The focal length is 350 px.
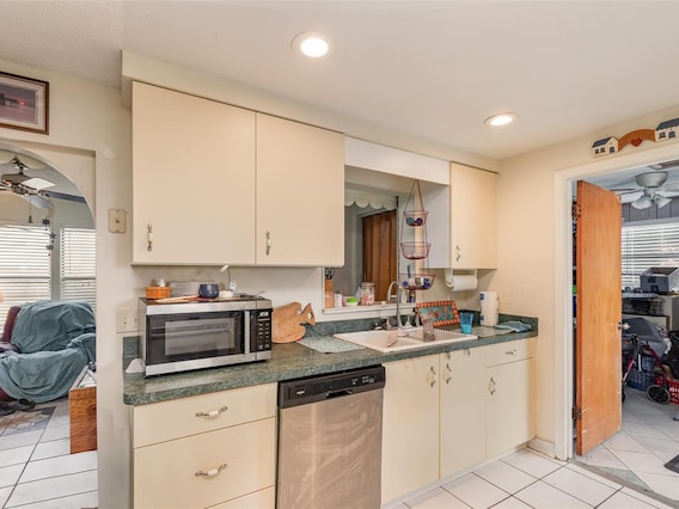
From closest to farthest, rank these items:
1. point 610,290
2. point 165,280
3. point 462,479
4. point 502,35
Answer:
point 502,35, point 165,280, point 462,479, point 610,290

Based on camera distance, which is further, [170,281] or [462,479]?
[462,479]

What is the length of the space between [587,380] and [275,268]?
2.46 m

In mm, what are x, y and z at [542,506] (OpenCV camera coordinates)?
(1178, 1467, 2098)

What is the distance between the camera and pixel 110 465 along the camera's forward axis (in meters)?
1.77

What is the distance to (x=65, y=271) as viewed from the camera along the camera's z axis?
4.78m

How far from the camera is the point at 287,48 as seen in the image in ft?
5.01

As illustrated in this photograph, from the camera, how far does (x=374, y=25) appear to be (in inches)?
54.4

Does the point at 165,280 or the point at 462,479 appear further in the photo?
the point at 462,479

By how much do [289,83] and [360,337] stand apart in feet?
5.47

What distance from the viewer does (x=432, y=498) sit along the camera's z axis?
2.16 metres

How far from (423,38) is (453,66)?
0.28 metres

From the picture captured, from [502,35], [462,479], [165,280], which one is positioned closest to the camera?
[502,35]

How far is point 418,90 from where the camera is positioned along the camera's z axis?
1.89 meters

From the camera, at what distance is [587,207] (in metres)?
2.72

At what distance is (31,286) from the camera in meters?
4.55

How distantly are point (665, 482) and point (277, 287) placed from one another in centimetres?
280

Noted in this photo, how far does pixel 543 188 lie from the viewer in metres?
2.75

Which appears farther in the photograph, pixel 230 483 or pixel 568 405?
pixel 568 405

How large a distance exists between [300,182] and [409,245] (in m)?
1.12

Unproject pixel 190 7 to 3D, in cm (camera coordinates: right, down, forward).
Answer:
(-55, -90, 128)

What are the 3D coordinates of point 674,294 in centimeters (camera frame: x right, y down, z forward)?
(429, 51, 466)

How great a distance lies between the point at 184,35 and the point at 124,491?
221 cm
